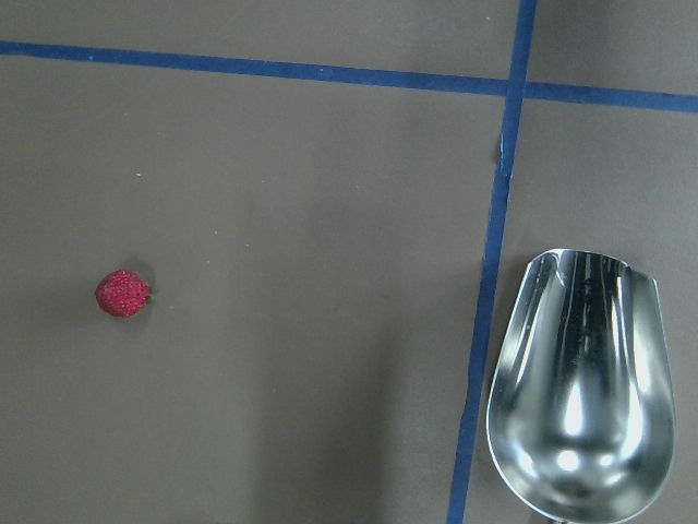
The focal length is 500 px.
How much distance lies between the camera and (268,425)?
333 mm

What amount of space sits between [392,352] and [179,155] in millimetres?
193

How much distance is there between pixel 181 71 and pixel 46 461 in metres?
0.289

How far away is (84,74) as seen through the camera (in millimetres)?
350

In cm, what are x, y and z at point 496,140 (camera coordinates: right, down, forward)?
(9.0, -7.4, 31.0)

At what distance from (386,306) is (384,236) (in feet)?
0.146

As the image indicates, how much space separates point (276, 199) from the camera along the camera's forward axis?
330 mm

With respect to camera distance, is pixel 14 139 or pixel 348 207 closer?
pixel 348 207

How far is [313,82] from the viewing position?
326 millimetres

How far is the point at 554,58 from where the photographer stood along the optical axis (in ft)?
1.000

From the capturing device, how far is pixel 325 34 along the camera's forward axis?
0.325 meters

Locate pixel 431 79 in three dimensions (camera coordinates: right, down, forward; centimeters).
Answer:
(5.1, -11.3, 31.5)

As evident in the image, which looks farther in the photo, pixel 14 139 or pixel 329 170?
pixel 14 139

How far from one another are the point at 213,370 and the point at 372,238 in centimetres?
13.9

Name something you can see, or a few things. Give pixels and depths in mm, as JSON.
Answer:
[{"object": "metal scoop", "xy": [579, 382], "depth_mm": 289}]

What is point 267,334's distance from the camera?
33.2 centimetres

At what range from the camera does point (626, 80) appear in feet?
0.982

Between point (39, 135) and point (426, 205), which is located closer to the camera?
point (426, 205)
